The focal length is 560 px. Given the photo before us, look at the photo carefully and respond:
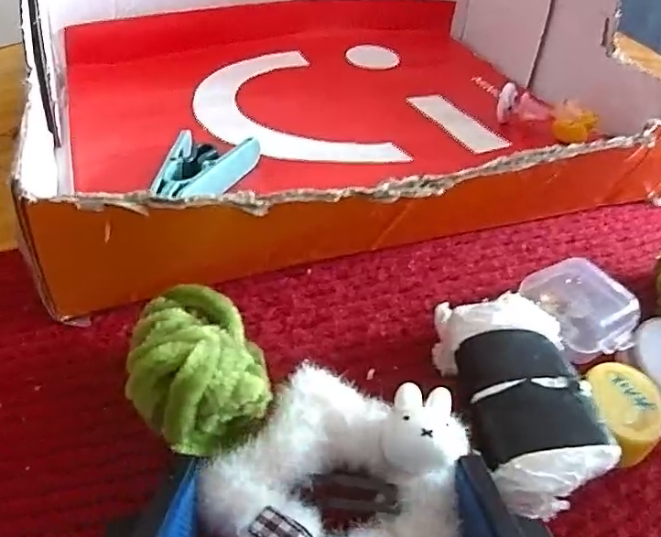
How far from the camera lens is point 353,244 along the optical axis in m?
0.18

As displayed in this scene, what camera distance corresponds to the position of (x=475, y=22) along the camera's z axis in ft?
1.17

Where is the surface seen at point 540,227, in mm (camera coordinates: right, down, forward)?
(84, -18, 215)

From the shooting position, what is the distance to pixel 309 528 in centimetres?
10.0

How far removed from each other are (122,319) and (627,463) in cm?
15.1

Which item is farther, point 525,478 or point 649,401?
point 649,401

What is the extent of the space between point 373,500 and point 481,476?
0.072ft

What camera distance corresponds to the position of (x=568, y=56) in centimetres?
29.0

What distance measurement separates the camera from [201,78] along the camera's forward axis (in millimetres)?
285

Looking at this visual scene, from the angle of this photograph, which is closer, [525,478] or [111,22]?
[525,478]

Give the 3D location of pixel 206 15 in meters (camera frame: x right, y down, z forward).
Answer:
(-0.072, -0.150, 0.301)

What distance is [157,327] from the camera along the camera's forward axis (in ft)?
0.39

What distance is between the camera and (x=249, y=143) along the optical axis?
206 mm

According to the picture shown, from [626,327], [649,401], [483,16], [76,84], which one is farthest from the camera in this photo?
[483,16]

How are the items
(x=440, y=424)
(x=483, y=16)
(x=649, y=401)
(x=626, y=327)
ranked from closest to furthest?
1. (x=440, y=424)
2. (x=649, y=401)
3. (x=626, y=327)
4. (x=483, y=16)

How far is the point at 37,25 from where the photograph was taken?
7.57 inches

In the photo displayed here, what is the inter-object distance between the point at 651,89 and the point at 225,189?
21.4 centimetres

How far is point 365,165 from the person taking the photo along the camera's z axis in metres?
0.23

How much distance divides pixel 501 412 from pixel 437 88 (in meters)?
0.23

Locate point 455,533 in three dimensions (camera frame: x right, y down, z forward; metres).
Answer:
(0.025, 0.052, 0.100)

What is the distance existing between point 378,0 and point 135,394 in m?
0.31

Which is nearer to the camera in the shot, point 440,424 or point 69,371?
point 440,424

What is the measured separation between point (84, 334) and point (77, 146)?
11.1 cm
